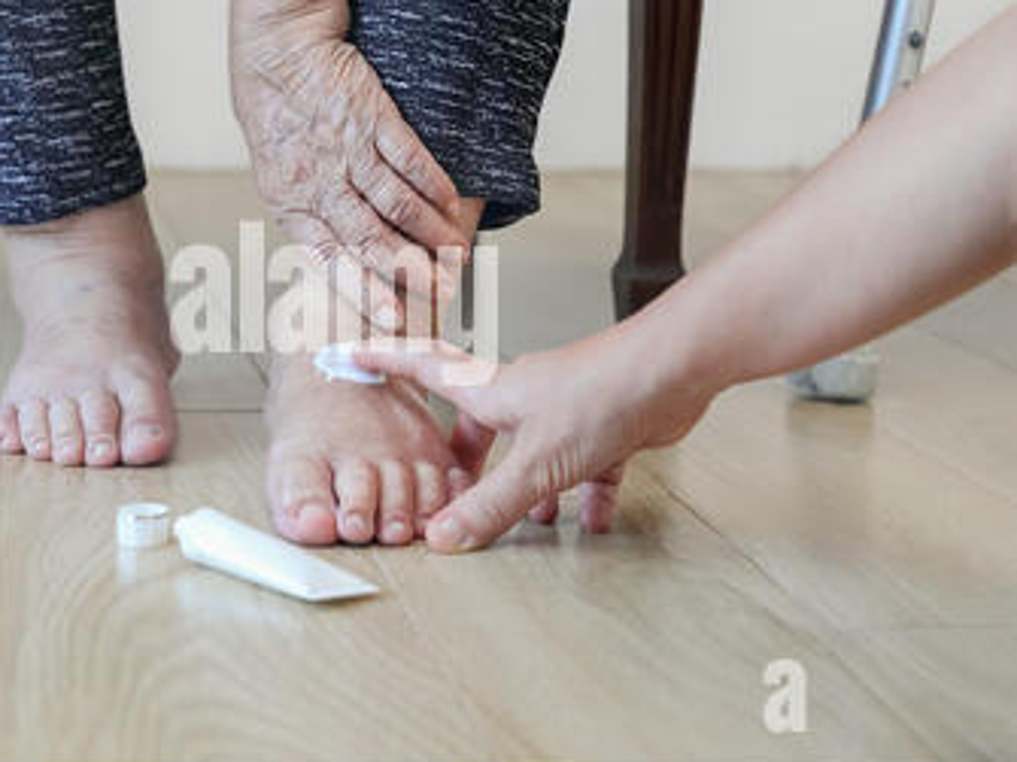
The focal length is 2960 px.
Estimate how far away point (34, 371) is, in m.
1.68
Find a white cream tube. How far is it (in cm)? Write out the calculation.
Position in the image: (262, 560)
Edge pixels: (174, 526), (371, 593)
Span in the image = √((371 − 174)² + (593 − 526)²) = 208 px
True span ≈ 10.0 cm
Distance = focal length × true span / span in the image = 2960 × 10.0 / 208 = 142.3 cm
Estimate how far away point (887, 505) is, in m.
1.58
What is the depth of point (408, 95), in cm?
158.4
